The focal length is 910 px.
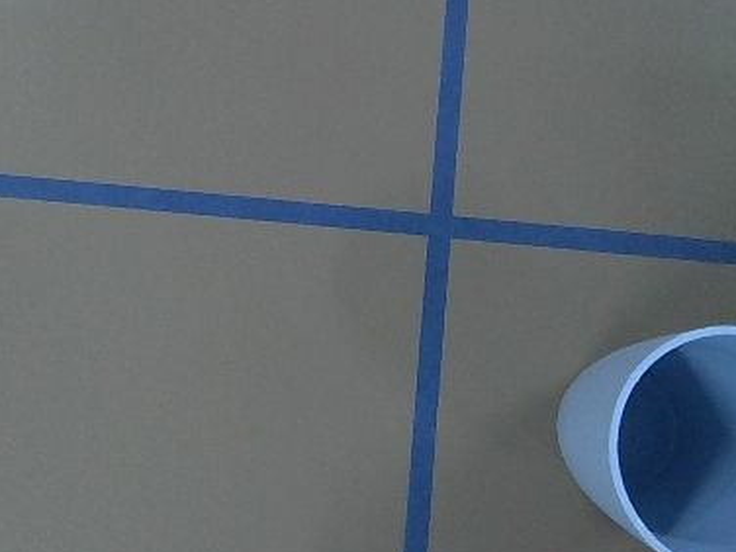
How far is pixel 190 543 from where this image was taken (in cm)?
38.1

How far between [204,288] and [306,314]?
4.5 cm

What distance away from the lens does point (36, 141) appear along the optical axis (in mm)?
386

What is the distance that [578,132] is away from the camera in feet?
1.336

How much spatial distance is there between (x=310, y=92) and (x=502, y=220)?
0.101 m

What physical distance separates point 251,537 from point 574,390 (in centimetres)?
14.7

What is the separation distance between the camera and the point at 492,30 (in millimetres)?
407

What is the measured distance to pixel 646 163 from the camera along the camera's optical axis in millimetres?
409

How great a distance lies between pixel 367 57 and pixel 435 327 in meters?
0.123

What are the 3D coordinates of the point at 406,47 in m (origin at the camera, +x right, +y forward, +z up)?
(0.017, 0.403, 0.101)

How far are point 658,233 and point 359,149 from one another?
0.444ft

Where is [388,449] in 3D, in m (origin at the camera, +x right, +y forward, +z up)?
(0.008, 0.391, -0.073)

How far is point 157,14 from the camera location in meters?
0.395

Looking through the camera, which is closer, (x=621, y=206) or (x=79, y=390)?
(x=79, y=390)

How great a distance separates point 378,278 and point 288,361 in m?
0.052

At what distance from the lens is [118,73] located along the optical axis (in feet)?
1.284

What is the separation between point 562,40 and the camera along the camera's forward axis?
16.12 inches

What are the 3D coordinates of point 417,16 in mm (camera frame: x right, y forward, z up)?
(22, 405, 116)

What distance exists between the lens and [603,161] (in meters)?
0.407
